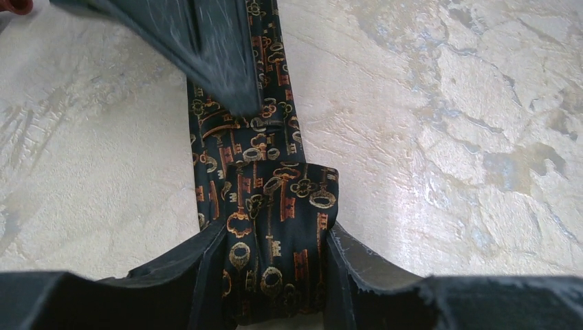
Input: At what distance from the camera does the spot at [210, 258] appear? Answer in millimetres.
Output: 87 millimetres.
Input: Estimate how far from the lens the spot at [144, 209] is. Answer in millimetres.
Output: 161 millimetres.
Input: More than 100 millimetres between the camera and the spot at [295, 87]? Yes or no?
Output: Yes.
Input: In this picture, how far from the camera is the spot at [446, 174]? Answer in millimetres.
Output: 168 millimetres.
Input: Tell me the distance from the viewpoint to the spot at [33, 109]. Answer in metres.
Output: 0.19 metres.
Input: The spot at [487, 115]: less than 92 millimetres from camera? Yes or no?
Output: No.
